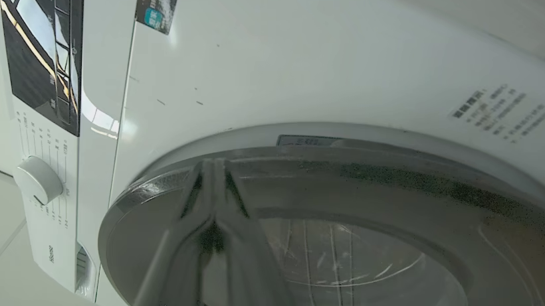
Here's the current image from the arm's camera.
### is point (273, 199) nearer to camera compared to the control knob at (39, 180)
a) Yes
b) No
a

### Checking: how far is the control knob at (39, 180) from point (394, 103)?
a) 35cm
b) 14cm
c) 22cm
a

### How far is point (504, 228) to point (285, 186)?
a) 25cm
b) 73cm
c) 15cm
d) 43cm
c

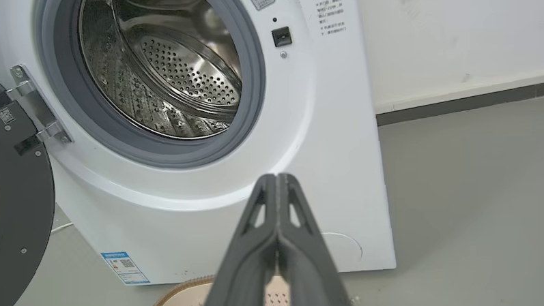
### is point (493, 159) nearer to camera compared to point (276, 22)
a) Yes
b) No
b

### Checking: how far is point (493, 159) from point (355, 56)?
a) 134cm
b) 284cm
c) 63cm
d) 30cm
c

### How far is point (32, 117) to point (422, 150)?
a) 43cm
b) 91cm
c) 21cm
b

